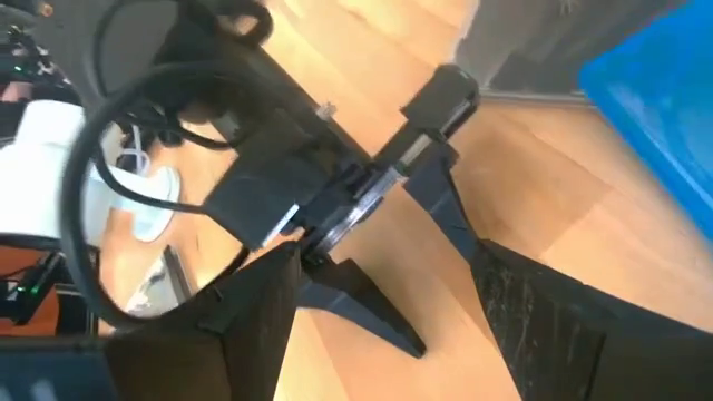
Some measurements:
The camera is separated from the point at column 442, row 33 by 28 cm.
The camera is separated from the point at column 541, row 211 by 19 cm.
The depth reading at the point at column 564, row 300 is 7 cm.
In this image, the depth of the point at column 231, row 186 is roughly 15 cm.
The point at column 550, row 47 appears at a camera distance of 22 cm.
